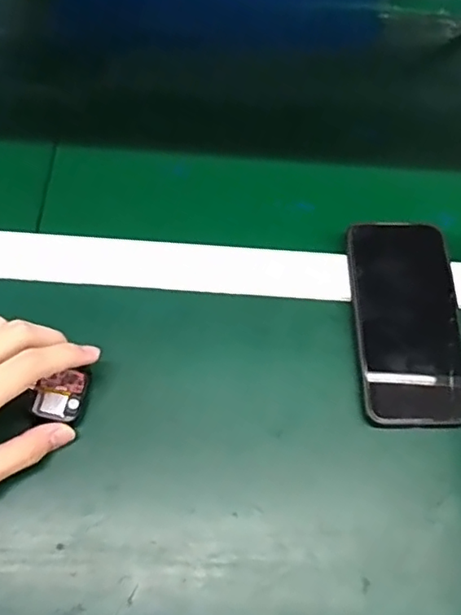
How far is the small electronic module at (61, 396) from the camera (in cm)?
41.2
